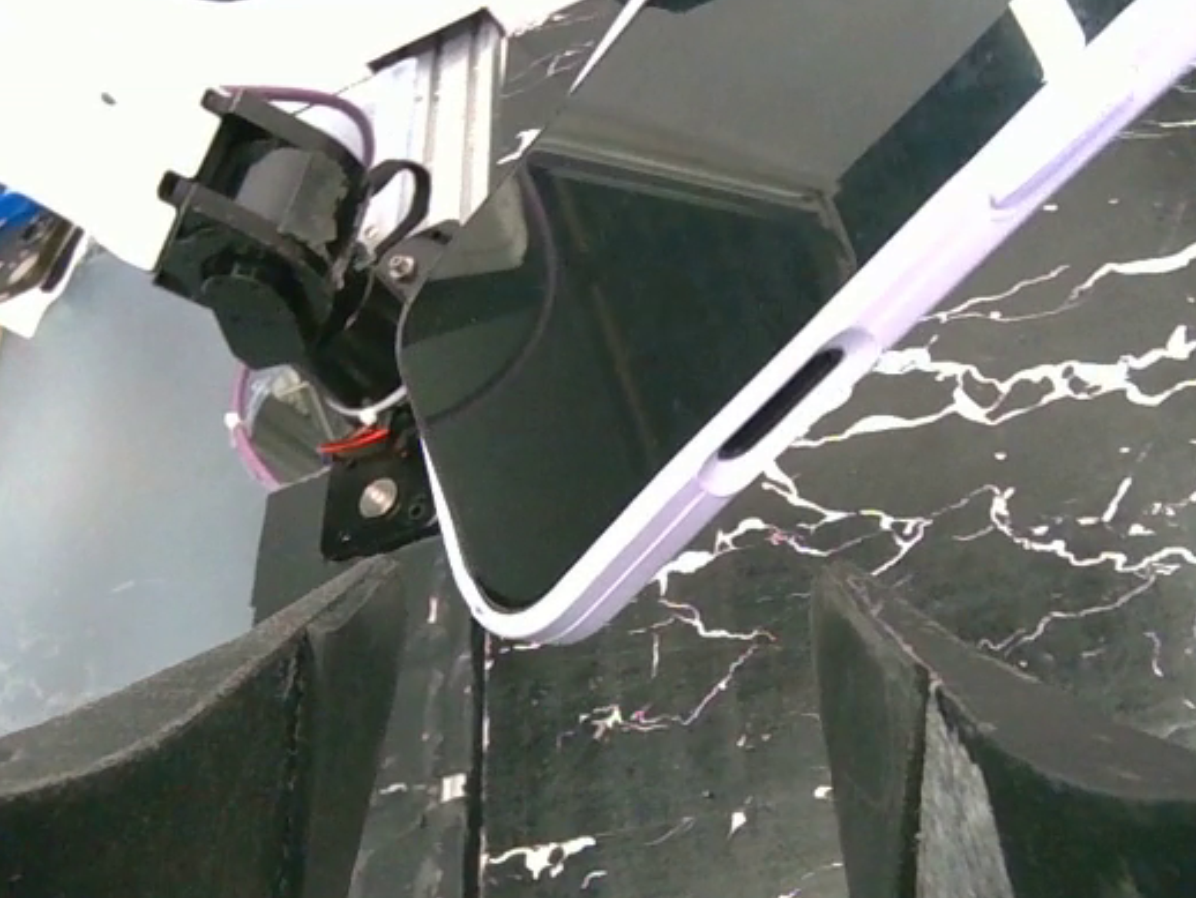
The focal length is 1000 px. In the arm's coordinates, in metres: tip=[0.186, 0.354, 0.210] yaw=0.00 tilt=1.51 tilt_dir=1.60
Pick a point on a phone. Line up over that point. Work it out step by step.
Phone: at (846, 100)
Going straight down, the gripper lands at: (602, 581)
Gap right in the image: about 0.053 m
Gap up in the image: about 0.028 m
Image right, in the arm's axes = (cos(yaw), sin(yaw)) = (cos(0.00), sin(0.00)) = (1.000, 0.000)
Image up, in the arm's axes = (-sin(yaw), cos(yaw)) = (0.000, 1.000)
Move = gap right * image right + gap up * image up = 0.053 * (1.000, 0.000) + 0.028 * (0.000, 1.000) = (0.053, 0.028) m
New position = tip + move = (0.186, 0.354) + (0.053, 0.028) = (0.239, 0.382) m
Length of the move = sqrt(0.053^2 + 0.028^2) = 0.060 m
Lined up before the move (within 0.02 m)? 0.060 >= 0.02, so no
